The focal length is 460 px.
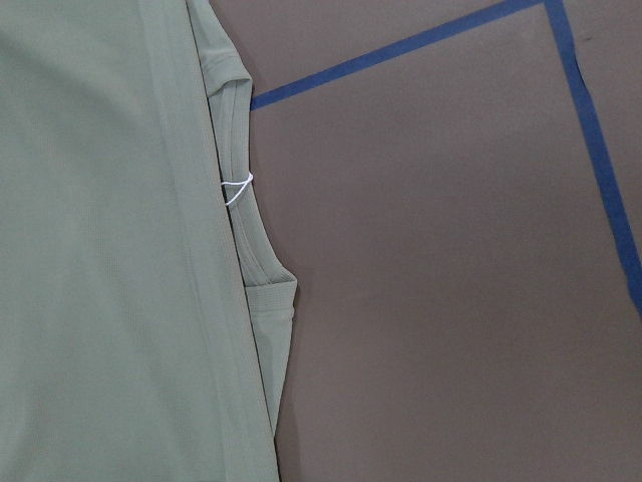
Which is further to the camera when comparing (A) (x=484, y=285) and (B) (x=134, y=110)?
(B) (x=134, y=110)

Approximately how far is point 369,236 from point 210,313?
13.4cm

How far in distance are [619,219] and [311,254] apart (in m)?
0.190

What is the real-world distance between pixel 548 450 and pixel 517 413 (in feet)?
0.084

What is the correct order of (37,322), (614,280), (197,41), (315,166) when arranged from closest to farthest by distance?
(614,280) → (315,166) → (197,41) → (37,322)

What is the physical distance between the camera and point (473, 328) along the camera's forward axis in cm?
28.8

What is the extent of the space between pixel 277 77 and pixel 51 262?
254mm

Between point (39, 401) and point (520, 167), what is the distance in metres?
0.423

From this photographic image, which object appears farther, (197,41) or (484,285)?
(197,41)

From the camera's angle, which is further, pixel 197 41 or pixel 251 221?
pixel 197 41

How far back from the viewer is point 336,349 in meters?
0.316

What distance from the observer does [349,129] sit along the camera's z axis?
0.325m

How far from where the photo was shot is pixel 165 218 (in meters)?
0.367

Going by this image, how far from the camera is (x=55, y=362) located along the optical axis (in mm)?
395

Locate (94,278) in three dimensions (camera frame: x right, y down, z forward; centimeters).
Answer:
(-19.1, 3.3, 38.9)

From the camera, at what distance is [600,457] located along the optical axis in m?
0.260

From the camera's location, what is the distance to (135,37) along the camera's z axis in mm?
394

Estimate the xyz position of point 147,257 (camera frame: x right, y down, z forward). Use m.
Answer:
(-0.140, 0.014, 0.371)

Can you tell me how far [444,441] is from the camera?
0.944 ft

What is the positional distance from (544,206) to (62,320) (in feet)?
1.266

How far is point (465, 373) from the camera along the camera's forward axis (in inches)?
11.32

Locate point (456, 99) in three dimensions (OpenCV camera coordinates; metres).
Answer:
(0.088, -0.091, 0.302)

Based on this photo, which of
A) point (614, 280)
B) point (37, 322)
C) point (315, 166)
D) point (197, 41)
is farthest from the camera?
point (37, 322)
